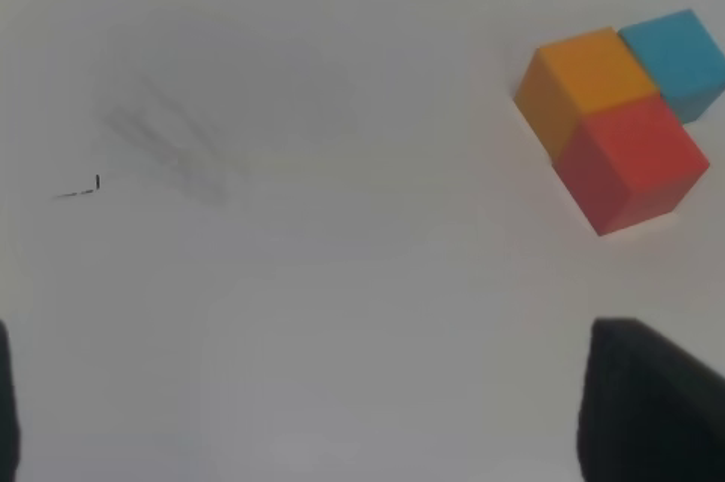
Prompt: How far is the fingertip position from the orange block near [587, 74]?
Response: 29 centimetres.

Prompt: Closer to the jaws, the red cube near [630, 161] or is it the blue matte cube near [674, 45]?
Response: Go with the red cube.

